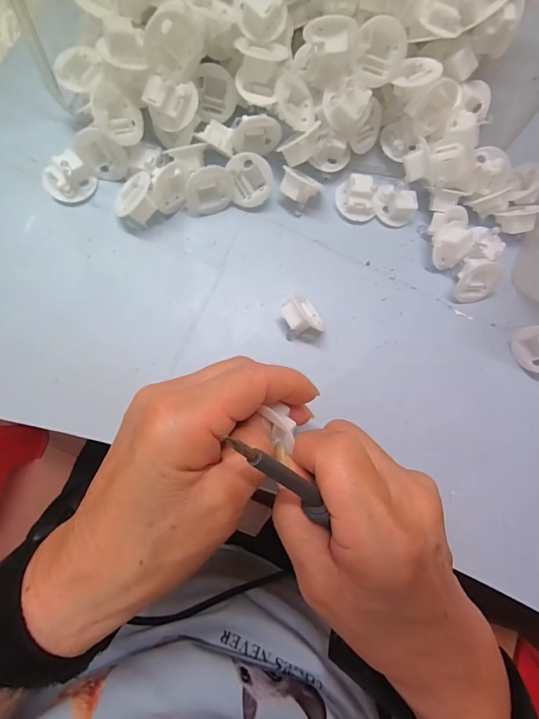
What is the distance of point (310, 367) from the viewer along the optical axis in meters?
0.249

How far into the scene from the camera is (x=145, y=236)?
25.0cm

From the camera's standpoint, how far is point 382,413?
0.250m

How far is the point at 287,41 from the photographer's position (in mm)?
237

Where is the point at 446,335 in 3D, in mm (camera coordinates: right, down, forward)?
(127, -17, 263)

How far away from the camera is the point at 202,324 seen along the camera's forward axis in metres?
0.247

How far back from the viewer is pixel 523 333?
254 mm

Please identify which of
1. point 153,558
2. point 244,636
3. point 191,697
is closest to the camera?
point 153,558

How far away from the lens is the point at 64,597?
0.440ft

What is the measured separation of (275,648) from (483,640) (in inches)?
6.41

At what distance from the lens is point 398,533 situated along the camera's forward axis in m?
0.134

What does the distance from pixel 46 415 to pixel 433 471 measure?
25.3 centimetres

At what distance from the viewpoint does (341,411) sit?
0.810 feet

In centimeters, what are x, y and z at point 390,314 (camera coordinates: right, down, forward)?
(8.6, -3.2, 26.1)

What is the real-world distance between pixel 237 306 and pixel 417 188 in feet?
0.526

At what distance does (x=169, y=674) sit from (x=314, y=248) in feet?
0.929

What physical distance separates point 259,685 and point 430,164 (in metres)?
0.349

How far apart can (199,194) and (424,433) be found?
0.222 m

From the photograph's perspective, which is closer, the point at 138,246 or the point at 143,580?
the point at 143,580

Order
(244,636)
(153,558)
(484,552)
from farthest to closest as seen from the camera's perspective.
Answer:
(244,636) > (484,552) > (153,558)

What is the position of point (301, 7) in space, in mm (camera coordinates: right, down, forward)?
(21, -229, 238)

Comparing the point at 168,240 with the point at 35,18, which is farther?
the point at 35,18

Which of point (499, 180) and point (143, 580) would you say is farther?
point (499, 180)
